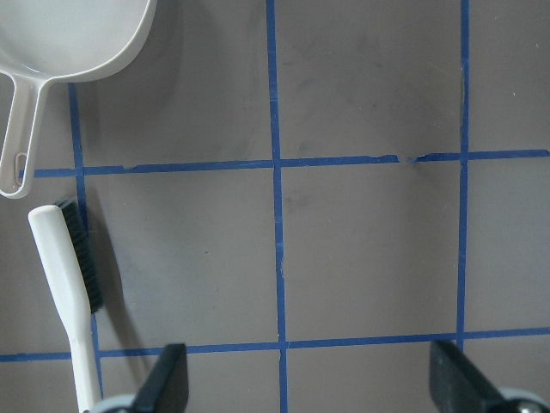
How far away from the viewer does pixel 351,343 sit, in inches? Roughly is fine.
21 inches
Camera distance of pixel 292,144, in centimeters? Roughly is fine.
49 centimeters
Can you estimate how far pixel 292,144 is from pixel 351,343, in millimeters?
273 millimeters
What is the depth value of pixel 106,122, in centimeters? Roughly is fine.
49 centimeters
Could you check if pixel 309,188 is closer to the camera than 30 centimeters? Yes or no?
no
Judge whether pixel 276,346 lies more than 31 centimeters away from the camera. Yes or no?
yes
